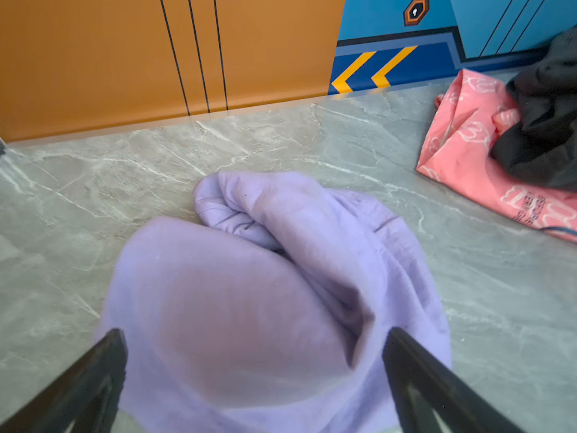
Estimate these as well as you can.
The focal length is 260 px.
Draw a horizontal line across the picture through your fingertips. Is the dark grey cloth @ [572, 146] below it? No
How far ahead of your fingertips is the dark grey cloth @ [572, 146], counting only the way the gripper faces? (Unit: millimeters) 197 millimeters
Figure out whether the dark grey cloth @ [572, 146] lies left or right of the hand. Right
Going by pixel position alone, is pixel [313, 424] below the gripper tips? Yes
